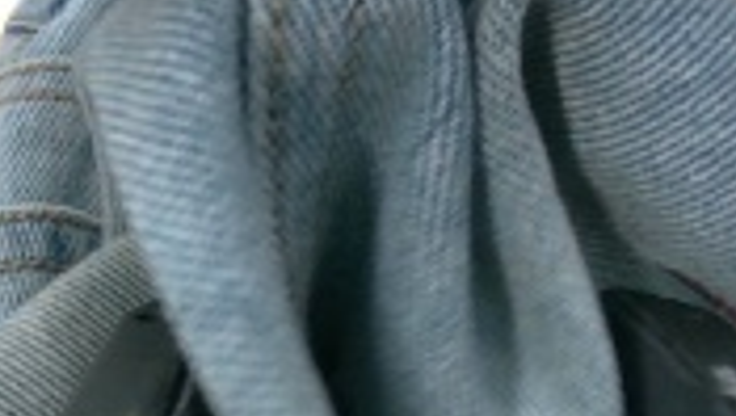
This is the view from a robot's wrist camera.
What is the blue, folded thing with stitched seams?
It is a piece of denim clothing, likely a pair of jeans.
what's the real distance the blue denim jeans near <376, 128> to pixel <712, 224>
Approx. 0.032 m
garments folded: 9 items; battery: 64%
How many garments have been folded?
9 items
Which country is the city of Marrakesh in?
Morocco
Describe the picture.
A close-up, blurry view shows bunched light blue denim with stitched seams, with dark shapes at the bottom corners.
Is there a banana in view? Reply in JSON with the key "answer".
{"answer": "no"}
